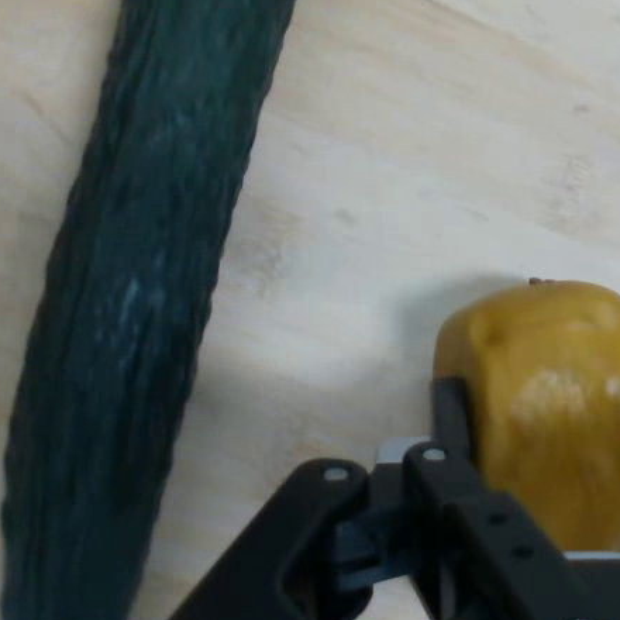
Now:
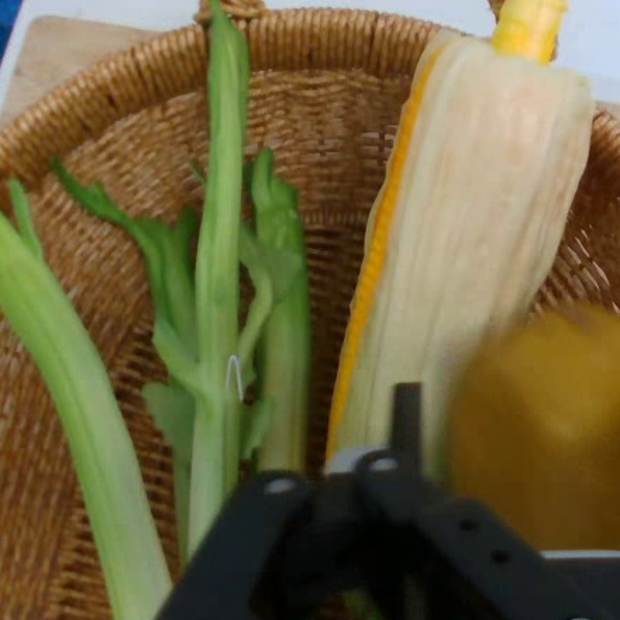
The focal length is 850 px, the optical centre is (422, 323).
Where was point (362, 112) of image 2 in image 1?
out of view
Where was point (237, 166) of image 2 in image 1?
out of view
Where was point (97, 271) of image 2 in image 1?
out of view
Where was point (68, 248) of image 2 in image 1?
out of view
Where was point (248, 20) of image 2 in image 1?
out of view
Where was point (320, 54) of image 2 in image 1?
out of view
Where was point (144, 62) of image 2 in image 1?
out of view
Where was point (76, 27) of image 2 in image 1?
out of view
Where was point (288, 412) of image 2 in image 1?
out of view
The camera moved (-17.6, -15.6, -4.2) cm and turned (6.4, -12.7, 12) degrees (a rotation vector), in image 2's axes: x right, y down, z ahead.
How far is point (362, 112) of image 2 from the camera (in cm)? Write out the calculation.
In image 1: out of view, so can't triangulate
Depth by eye ≈ 29.2 cm
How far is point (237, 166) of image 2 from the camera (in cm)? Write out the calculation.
In image 1: out of view, so can't triangulate
Depth by eye ≈ 26.7 cm
